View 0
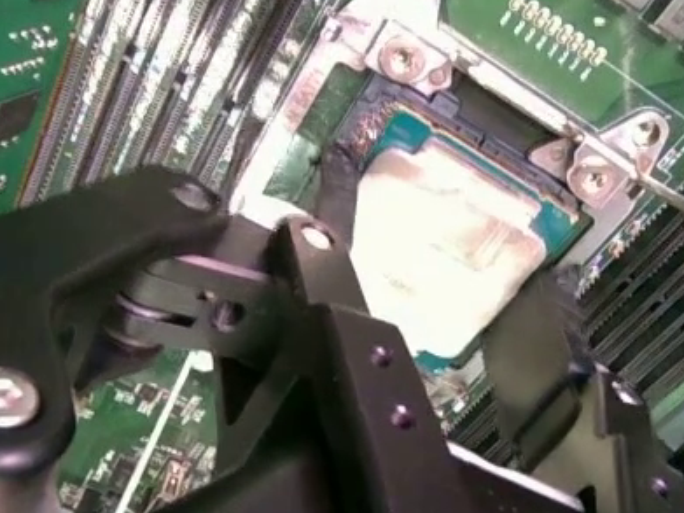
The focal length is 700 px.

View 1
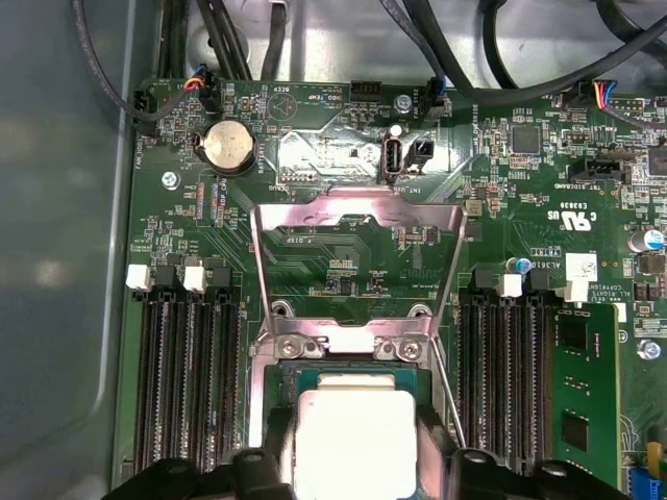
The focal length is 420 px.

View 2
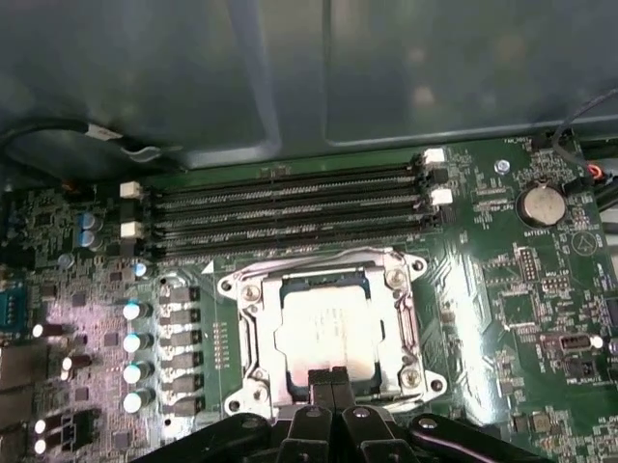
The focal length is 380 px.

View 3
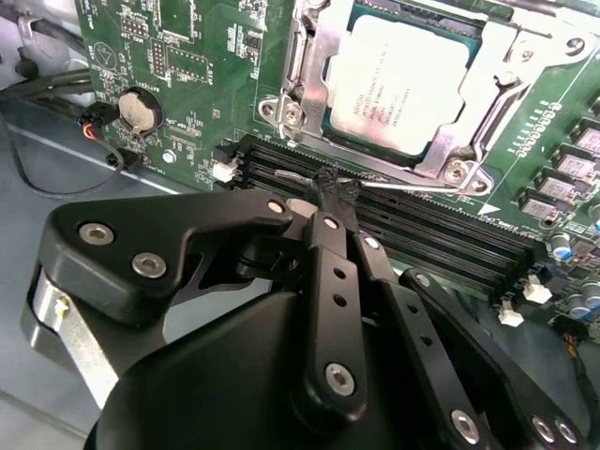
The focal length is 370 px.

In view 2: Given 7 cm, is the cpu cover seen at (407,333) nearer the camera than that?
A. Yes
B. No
B

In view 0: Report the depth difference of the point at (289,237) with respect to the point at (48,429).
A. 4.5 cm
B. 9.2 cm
A

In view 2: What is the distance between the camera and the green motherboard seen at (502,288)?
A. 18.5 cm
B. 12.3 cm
A

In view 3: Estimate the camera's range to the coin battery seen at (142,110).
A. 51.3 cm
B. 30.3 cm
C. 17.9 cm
C

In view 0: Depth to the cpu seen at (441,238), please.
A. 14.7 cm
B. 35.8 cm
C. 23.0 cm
A

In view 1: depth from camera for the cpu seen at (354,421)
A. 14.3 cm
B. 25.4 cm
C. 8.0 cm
A

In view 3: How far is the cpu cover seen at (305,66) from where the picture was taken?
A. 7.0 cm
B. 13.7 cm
B

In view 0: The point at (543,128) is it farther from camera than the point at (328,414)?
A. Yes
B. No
A

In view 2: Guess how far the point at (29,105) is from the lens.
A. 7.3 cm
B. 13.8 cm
B

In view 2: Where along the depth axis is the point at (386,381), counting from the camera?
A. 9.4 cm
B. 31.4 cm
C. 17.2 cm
C

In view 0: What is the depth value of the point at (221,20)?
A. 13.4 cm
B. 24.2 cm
A

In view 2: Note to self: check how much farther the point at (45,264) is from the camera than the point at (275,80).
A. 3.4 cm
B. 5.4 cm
B

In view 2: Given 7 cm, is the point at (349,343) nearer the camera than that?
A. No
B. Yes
A

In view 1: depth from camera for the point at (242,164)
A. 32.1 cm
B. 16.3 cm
B

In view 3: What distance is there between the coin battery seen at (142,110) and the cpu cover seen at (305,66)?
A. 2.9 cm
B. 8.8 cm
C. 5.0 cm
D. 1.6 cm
B

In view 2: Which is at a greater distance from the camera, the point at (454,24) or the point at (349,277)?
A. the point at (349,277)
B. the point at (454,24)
A

